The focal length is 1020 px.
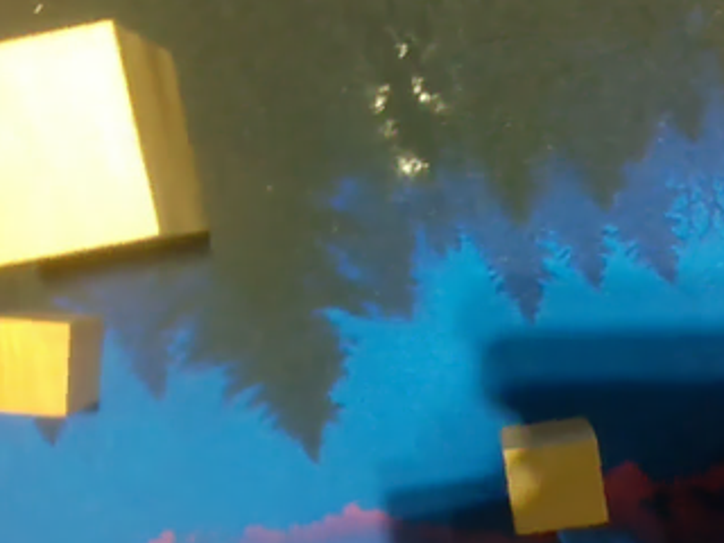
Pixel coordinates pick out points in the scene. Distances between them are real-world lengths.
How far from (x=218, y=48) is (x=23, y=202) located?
89mm

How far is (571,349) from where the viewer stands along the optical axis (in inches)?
13.53

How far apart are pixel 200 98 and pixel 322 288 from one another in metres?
0.07

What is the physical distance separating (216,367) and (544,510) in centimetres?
12.1

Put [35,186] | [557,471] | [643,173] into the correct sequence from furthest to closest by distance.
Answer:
1. [643,173]
2. [557,471]
3. [35,186]

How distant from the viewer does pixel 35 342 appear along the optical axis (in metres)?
0.33

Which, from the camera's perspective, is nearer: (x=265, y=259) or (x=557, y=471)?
(x=557, y=471)

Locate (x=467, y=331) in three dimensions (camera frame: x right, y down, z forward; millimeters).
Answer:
(36, 20, 346)

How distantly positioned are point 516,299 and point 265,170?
95mm

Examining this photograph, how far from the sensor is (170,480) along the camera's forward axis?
357mm

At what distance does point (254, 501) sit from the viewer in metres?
0.35

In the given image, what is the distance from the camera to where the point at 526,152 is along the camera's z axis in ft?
1.12

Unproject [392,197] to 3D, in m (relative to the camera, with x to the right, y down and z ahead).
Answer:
(0.010, -0.025, 0.345)

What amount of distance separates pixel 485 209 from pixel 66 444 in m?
0.17

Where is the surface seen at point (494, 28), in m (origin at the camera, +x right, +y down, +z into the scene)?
(0.044, -0.080, 0.339)

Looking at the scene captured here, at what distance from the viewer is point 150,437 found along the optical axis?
35.7 centimetres

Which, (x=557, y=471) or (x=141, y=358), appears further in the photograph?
(x=141, y=358)

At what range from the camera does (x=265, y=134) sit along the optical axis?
1.139 feet

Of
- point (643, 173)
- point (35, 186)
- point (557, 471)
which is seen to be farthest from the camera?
point (643, 173)

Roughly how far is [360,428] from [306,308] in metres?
0.04

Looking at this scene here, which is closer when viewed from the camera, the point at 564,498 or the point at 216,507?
the point at 564,498

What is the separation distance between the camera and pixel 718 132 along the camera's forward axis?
336 millimetres

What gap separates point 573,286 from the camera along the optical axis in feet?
1.12
